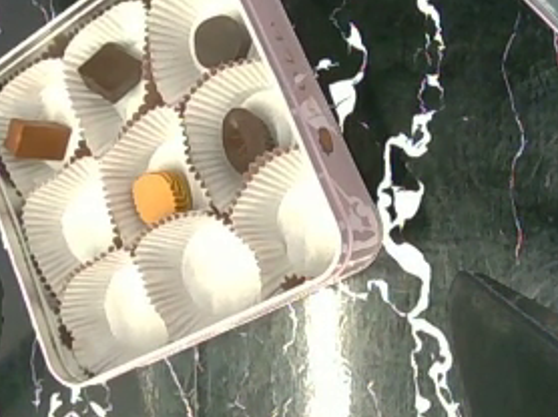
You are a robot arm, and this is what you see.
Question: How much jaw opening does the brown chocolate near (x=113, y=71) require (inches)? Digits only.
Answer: 1.1

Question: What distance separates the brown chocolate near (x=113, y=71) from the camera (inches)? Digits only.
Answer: 17.2

